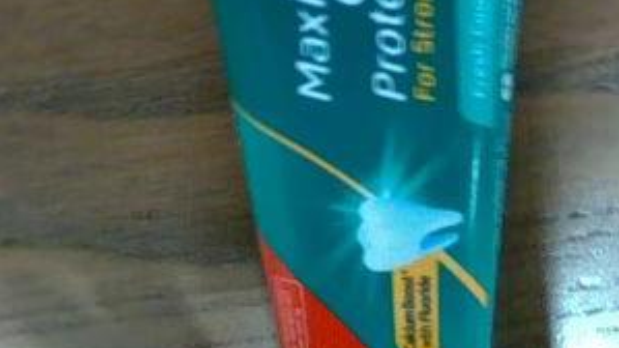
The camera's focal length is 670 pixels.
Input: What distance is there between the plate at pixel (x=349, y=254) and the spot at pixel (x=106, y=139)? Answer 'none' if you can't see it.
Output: none
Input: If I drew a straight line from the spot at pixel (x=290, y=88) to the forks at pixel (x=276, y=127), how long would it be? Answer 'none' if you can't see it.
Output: none
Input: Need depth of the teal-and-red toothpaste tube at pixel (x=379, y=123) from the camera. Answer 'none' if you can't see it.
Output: around 0.060 m
